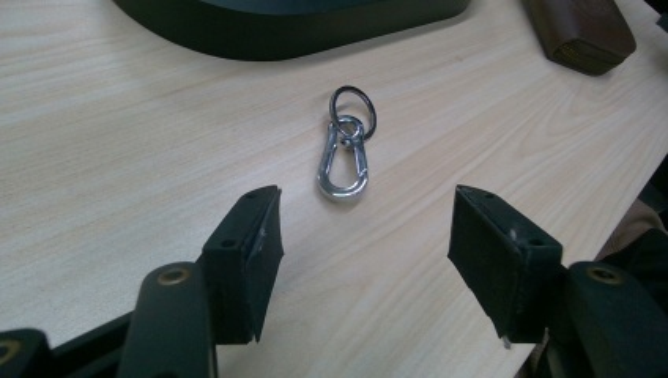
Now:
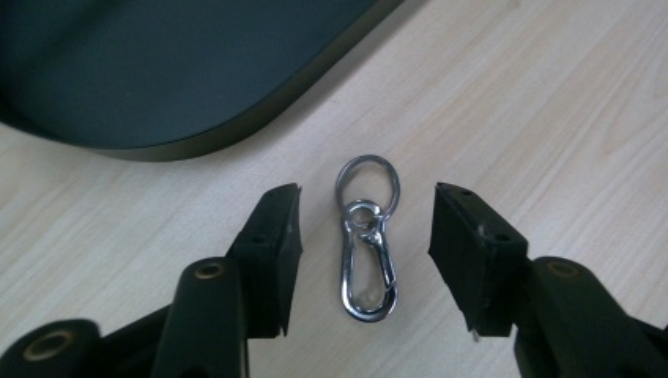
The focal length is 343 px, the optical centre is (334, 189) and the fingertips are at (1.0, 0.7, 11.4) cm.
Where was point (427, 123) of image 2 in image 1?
[399, 97]
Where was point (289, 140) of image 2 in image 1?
[298, 73]
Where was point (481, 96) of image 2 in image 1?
[437, 96]
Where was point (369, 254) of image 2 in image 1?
[346, 156]
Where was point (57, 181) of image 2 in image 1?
[106, 34]
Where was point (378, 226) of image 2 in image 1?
[358, 137]
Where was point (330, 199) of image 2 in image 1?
[323, 115]
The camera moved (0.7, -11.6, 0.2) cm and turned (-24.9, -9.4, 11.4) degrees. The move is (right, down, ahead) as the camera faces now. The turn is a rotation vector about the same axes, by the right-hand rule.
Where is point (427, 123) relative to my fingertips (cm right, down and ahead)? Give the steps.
In image 1: (399, 97)
Lens distortion: small
With the camera's turn undone = (399, 97) rotated by (24.9, 9.4, -11.4) degrees = (443, -131)
Disparity in y = -131 − 123 = -254 px
Pixels from centre = -131 − 189 = -320 px
Depth = (focal length × move down − pixels from centre × move ahead) / disparity = (343 × (-11.6) − (-320) × 0.2) / (-254) = (-3978.8 − (-64)) / (-254) = -3914.8 / (-254) = 15.4 cm
Right of the camera = (x − centre x) × depth / focal length = (427 − 334) × 15.4 / 343 = 4.2 cm
Down from the camera = (y − centre y) × depth / focal length = (123 − 189) × 15.4 / 343 = -3.0 cm
Offset = (right, down, depth) − fingertips = (4.2, -3.0, 15.4) − (1.0, 0.7, 11.4) = (3.2, -3.7, 4.0) cm
If I closed now, would that point be between the fingertips? no
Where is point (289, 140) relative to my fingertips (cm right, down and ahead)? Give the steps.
In image 1: (298, 73)
Lens distortion: small
With the camera's turn undone = (298, 73) rotated by (24.9, 9.4, -11.4) degrees = (306, -126)
Disparity in y = -126 − 140 = -266 px
Pixels from centre = -126 − 189 = -315 px
Depth = (focal length × move down − pixels from centre × move ahead) / disparity = (343 × (-11.6) − (-315) × 0.2) / (-266) = (-3978.8 − (-63)) / (-266) = -3915.8 / (-266) = 14.7 cm
Right of the camera = (x − centre x) × depth / focal length = (289 − 334) × 14.7 / 343 = -1.9 cm
Down from the camera = (y − centre y) × depth / focal length = (140 − 189) × 14.7 / 343 = -2.1 cm
Offset = (right, down, depth) − fingertips = (-1.9, -2.1, 14.7) − (1.0, 0.7, 11.4) = (-2.9, -2.8, 3.3) cm
If I closed now, would that point be between the fingertips? no
